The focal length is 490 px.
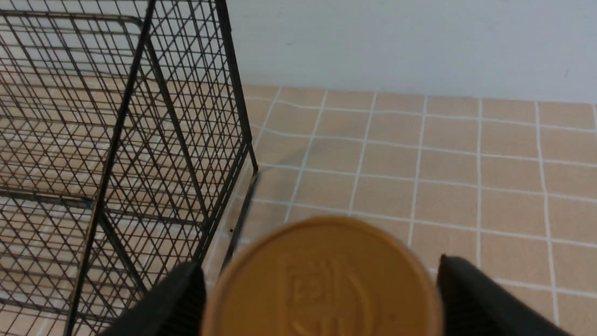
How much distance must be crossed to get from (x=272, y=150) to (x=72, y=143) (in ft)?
0.65

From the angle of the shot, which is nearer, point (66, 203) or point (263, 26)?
point (66, 203)

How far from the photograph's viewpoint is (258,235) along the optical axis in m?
0.39

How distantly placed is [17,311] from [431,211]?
0.32 metres

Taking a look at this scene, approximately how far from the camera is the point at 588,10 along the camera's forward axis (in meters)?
0.40

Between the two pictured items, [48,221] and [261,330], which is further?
[48,221]

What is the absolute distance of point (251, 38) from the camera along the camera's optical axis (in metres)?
0.49

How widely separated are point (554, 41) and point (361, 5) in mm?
168

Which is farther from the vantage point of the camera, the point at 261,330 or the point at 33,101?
the point at 33,101

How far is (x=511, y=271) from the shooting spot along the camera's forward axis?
0.35m

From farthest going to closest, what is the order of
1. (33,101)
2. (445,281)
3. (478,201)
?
(33,101) > (478,201) > (445,281)

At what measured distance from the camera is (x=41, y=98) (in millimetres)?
527

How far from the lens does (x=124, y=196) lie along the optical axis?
429 mm

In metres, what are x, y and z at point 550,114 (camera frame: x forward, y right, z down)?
(0.457, 0.235, -0.050)

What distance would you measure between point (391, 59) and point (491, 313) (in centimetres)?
40.9

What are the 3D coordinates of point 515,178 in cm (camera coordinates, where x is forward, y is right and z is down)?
(40.8, 18.1, 0.9)

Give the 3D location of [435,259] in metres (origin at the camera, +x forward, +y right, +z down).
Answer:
(0.363, 0.102, 0.068)

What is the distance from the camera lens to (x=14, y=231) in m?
0.38

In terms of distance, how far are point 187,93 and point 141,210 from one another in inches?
6.00

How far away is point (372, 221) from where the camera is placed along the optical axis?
392 mm

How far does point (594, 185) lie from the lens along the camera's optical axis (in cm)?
39.7

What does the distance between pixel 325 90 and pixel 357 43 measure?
64 mm

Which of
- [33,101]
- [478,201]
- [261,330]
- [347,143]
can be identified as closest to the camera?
[261,330]
